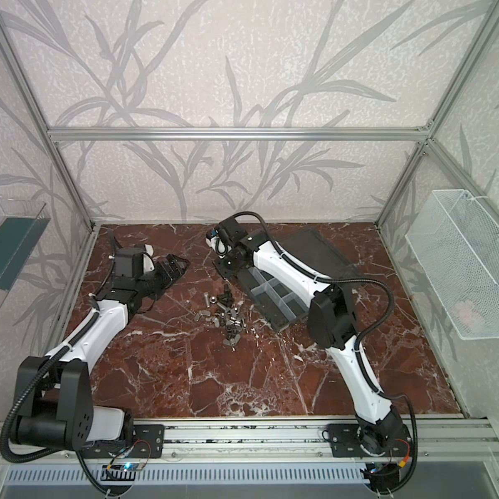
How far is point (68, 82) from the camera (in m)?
0.861
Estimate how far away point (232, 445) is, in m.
0.756
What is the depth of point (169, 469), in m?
0.716
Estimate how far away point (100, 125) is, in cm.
96.2
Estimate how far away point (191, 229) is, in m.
1.228
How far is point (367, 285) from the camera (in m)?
1.055
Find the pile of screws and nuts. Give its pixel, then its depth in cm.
(222, 313), 96.9 cm
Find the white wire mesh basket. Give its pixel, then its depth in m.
(496, 298), 0.615 m
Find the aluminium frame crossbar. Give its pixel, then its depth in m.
(72, 132), 0.962 m
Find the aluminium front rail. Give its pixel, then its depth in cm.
(180, 442), 76.6 cm
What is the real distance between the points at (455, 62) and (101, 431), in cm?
123.1
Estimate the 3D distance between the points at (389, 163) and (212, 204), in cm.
65.9
